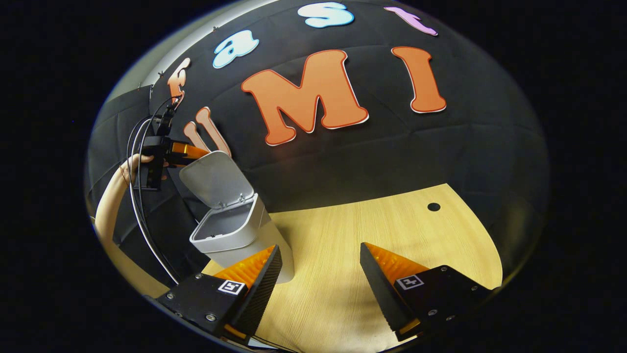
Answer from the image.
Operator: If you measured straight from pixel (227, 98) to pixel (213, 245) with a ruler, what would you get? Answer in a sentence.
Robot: I'd say 55.9 centimeters.
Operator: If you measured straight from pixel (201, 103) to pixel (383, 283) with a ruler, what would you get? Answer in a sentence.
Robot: I'd say 80.8 centimeters.
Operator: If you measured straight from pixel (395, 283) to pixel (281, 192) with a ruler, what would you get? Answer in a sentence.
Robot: I'd say 62.5 centimeters.
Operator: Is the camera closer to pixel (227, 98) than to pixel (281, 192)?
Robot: yes
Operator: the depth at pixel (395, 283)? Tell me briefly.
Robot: Close to 6.7 centimeters.
